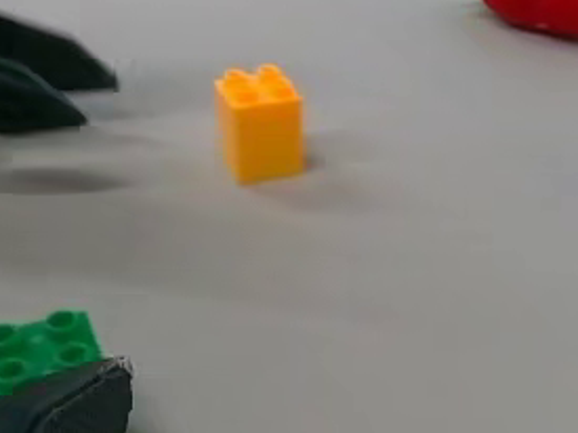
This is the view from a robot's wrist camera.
whats closer to the camera the orange-yellow cube @ (257, 104) or the green cube @ (15, 356)
Reply in plain English.
=> The orange-yellow cube @ (257, 104) and the green cube @ (15, 356) differ in depth, and the closer of them is the green cube.
How wide must the gripper open to fit around the orange-yellow cube @ (257, 104) in centimetres? Reply in plain English.
=> For the orange-yellow cube @ (257, 104), the width is 3.6 centimeters.
